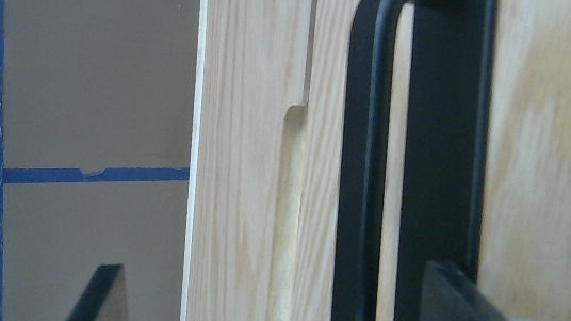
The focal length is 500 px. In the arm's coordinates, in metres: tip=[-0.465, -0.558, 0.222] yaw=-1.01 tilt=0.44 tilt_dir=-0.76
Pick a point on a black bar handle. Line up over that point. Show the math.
Black bar handle: at (363, 225)
Where the gripper would land: (134, 184)
Offset right in the picture ≈ 0.009 m
Offset up in the picture ≈ 0.024 m, ignoring height (the point only appears below the landing spot because of the viewpoint)
Picture right, in the arm's axes = (cos(yaw), sin(yaw)) = (cos(-1.01), sin(-1.01)) = (0.532, -0.847)
Picture up, in the arm's axes = (-sin(yaw), cos(yaw)) = (0.847, 0.532)
Move = offset right * picture right + offset up * picture up = 0.009 * (0.532, -0.847) + 0.024 * (0.847, 0.532) = (0.025, 0.005) m
Target = tip + move = (-0.465, -0.558) + (0.025, 0.005) = (-0.440, -0.553) m
Length of the move = sqrt(0.025^2 + 0.005^2) = 0.025 m
Already lined up (within 0.02 m)? 0.025 >= 0.02, so no
